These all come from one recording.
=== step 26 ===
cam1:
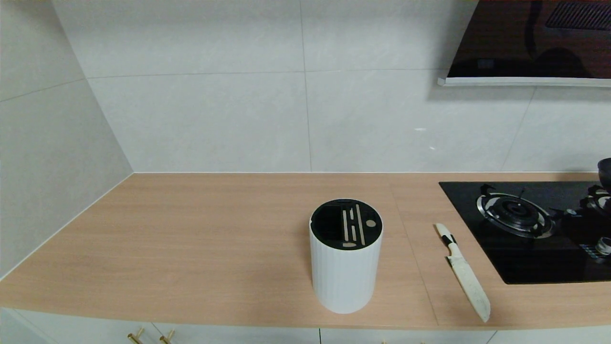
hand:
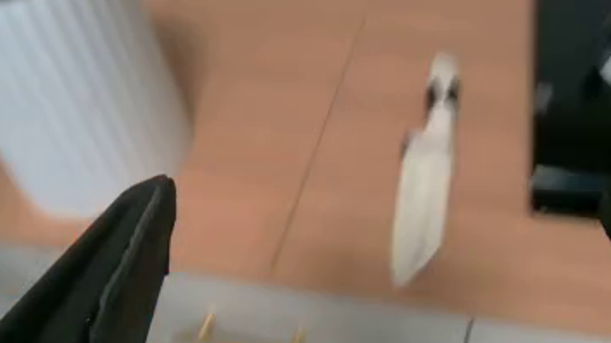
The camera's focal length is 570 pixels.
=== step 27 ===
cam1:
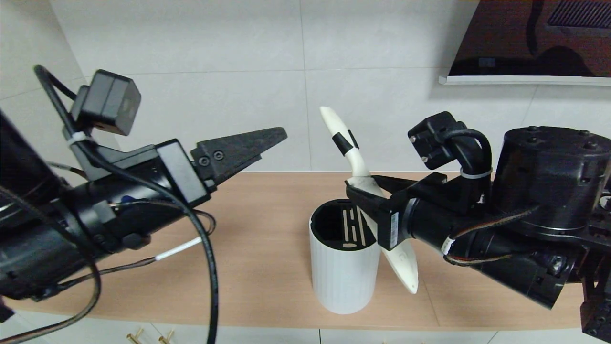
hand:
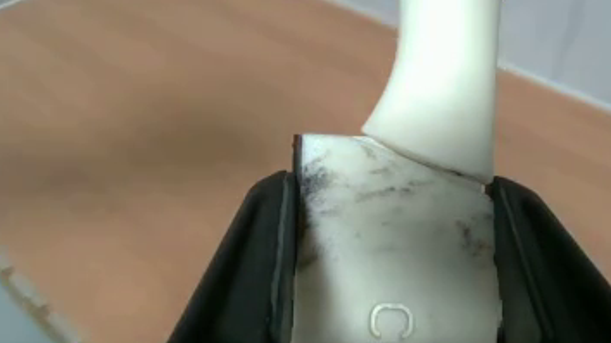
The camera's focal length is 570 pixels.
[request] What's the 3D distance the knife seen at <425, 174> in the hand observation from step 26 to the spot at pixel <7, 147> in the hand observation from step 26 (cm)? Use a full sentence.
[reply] The knife seen at <425, 174> in the hand observation from step 26 and the spot at pixel <7, 147> in the hand observation from step 26 are 34.2 centimetres apart.
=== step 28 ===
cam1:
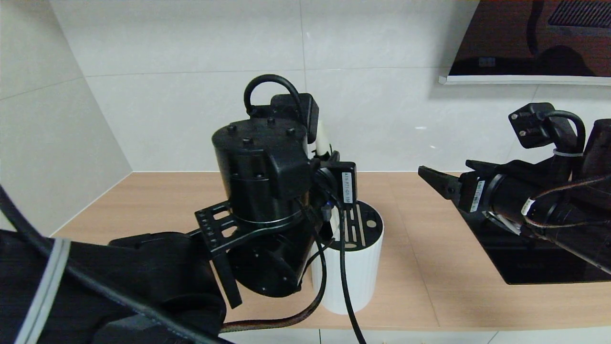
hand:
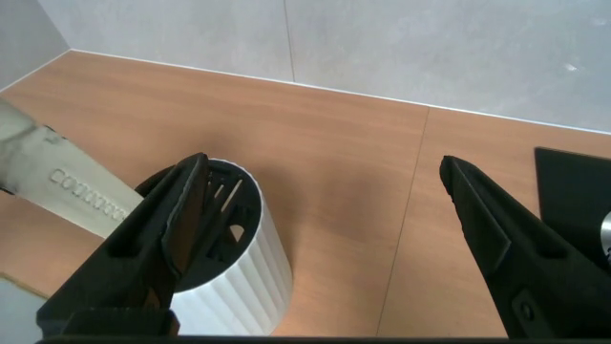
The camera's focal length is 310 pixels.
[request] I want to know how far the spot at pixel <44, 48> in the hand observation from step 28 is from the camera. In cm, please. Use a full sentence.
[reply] The camera sees the spot at pixel <44, 48> in the hand observation from step 28 at a depth of 93.0 centimetres.
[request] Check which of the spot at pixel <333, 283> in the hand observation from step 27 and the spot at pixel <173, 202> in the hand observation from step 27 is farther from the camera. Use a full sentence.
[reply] In terms of distance to the camera, between the spot at pixel <333, 283> in the hand observation from step 27 and the spot at pixel <173, 202> in the hand observation from step 27 the larger belongs to the spot at pixel <173, 202> in the hand observation from step 27.
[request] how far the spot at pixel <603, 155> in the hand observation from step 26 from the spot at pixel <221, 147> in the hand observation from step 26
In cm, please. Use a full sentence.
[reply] The segment joining the spot at pixel <603, 155> in the hand observation from step 26 and the spot at pixel <221, 147> in the hand observation from step 26 has a length of 36.5 centimetres.
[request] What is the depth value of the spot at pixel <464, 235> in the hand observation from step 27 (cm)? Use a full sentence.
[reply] The spot at pixel <464, 235> in the hand observation from step 27 appears at a camera distance of 11.2 centimetres.
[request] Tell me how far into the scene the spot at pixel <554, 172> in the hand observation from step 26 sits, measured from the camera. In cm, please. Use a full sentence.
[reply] Seen from the camera, the spot at pixel <554, 172> in the hand observation from step 26 lies at a depth of 50.6 centimetres.
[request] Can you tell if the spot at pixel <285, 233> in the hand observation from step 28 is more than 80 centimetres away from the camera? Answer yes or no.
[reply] No.
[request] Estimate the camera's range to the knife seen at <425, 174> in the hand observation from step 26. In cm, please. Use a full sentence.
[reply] The camera is separated from the knife seen at <425, 174> in the hand observation from step 26 by 50.2 centimetres.
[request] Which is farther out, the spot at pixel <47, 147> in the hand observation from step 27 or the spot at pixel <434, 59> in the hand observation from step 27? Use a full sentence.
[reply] Comparing how far the spot at pixel <47, 147> in the hand observation from step 27 and the spot at pixel <434, 59> in the hand observation from step 27 are from the camera, the farther is the spot at pixel <47, 147> in the hand observation from step 27.
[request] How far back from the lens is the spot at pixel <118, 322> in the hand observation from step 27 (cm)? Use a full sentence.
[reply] The camera sees the spot at pixel <118, 322> in the hand observation from step 27 at a depth of 54.9 centimetres.
